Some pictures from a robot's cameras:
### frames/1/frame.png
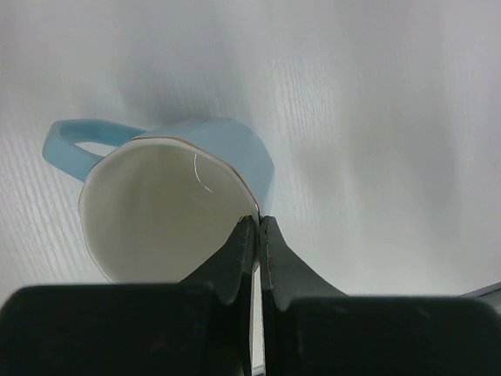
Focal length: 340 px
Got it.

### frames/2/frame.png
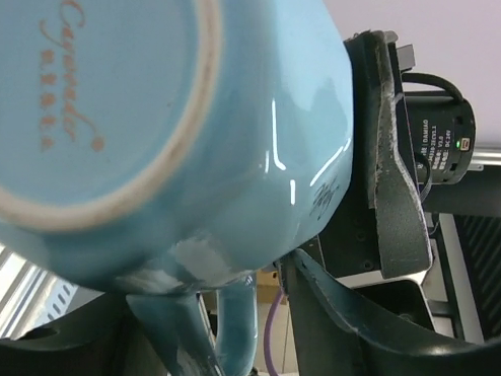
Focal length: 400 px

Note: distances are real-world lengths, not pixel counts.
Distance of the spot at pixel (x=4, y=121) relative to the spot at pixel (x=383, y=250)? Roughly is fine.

150mm

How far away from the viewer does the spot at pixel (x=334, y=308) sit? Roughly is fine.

87mm

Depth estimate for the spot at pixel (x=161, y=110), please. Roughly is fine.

48mm

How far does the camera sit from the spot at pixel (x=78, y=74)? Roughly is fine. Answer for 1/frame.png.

222mm

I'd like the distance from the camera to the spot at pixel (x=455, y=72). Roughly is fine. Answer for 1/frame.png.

276mm

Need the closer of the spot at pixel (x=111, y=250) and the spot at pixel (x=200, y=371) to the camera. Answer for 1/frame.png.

the spot at pixel (x=200, y=371)

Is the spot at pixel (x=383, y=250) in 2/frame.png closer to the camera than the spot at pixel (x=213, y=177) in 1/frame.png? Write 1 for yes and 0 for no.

1

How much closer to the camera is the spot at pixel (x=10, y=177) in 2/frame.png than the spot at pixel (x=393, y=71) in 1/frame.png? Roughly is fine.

214mm

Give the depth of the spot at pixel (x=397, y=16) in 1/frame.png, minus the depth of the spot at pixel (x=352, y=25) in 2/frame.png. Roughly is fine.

-433mm

